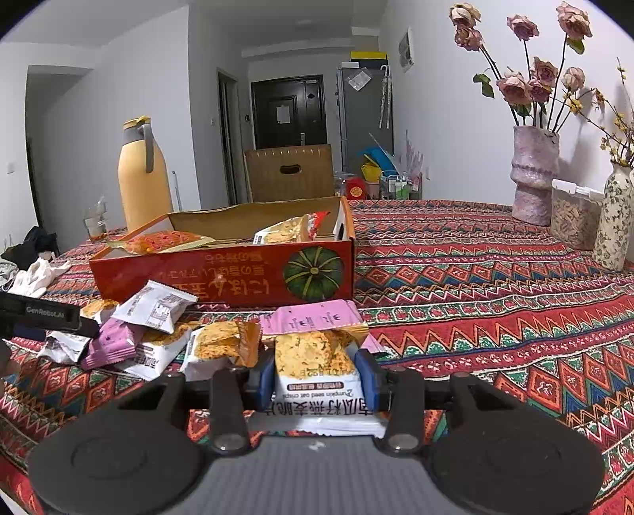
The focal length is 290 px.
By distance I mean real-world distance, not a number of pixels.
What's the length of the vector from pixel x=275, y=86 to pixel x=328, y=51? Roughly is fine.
~1.1 metres.
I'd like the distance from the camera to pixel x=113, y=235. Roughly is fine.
~0.7 metres.
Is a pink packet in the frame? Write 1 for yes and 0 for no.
1
